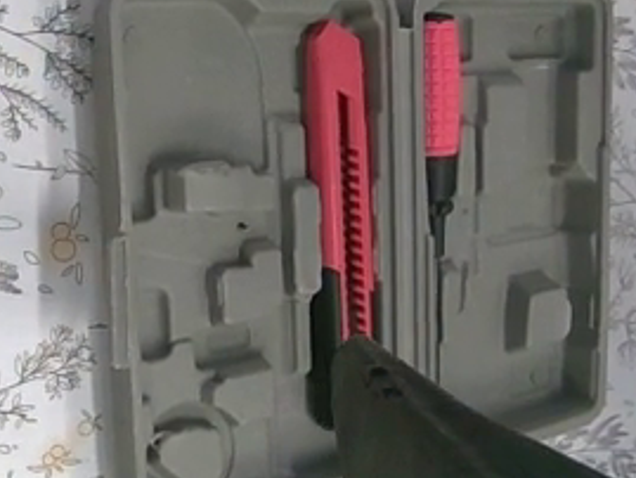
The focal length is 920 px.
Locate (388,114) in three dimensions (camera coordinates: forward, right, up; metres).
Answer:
(0.360, 0.026, 0.047)

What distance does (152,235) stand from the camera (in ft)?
1.02

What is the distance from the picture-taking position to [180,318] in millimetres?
323

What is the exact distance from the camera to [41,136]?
0.962ft

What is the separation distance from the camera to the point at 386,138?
36.1 cm

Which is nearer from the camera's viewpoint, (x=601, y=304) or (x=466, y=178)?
(x=466, y=178)

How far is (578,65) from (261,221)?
0.598 feet

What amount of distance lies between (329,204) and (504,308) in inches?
4.85

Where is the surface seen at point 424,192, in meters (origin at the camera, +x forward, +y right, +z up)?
(0.374, 0.040, 0.018)

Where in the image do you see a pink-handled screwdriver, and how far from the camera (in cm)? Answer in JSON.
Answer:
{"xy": [436, 112], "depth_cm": 37.2}

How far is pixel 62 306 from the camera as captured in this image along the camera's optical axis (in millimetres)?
305

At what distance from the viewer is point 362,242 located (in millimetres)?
361

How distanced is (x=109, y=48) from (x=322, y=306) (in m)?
0.13

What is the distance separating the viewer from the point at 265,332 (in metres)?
0.35

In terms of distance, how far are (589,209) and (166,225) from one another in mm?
219

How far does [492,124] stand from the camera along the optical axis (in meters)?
0.40

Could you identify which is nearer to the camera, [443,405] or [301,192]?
[443,405]

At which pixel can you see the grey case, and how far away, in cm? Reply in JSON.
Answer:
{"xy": [223, 133], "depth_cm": 33.3}

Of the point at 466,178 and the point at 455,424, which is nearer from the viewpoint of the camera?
the point at 455,424
